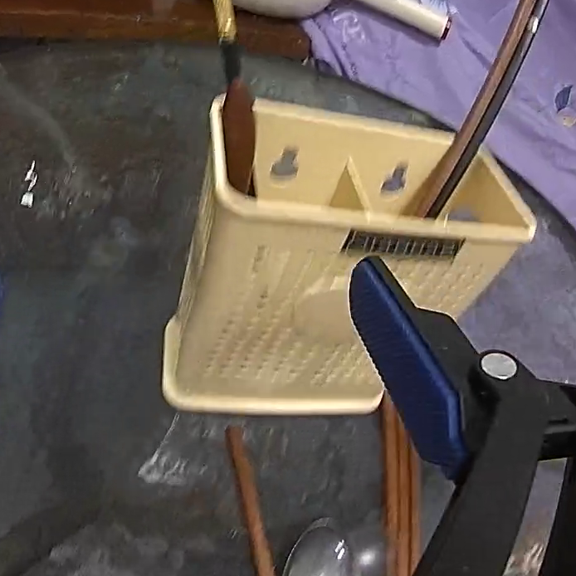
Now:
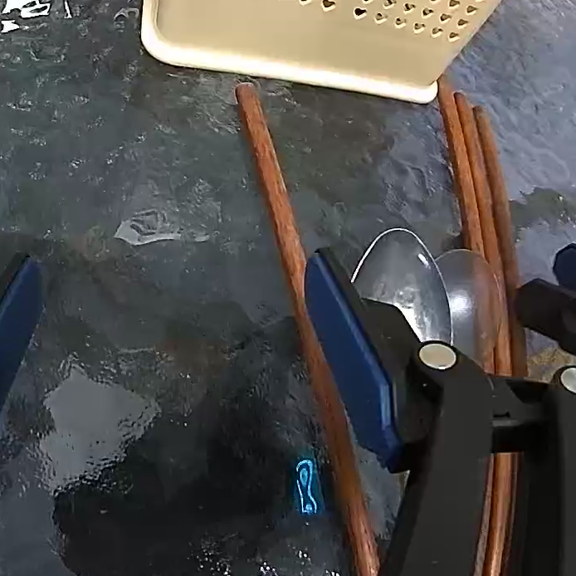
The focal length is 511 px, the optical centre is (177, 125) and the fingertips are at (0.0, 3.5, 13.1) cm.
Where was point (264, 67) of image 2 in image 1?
[248, 407]
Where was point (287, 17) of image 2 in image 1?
[264, 382]
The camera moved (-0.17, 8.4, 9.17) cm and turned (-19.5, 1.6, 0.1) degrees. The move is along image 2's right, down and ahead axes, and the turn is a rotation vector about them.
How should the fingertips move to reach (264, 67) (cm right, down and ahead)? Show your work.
In image 1: (248, 407)
Lens distortion: too large to triangulate
Estimated depth ≈ 19.5 cm
Right of the camera = (x - centre x) * depth / focal length = (264 - 177) * 19.5 / 511 = 3.3 cm
Down from the camera = (y - centre y) * depth / focal length = (67 - 125) * 19.5 / 511 = -2.2 cm
From the fingertips = (right, down, depth) - fingertips = (3.3, -2.2, 19.5) - (0.0, 3.5, 13.1) = (3.3, -5.7, 6.4) cm
Between the fingers? no
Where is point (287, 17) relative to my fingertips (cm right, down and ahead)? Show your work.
In image 1: (264, 382)
Lens distortion: too large to triangulate
Estimated depth ≈ 17.8 cm
Right of the camera ≈ 4.0 cm
Down from the camera ≈ -3.9 cm
From the fingertips = (right, down, depth) - fingertips = (4.0, -3.9, 17.8) - (0.0, 3.5, 13.1) = (4.0, -7.4, 4.7) cm
Between the fingers? no
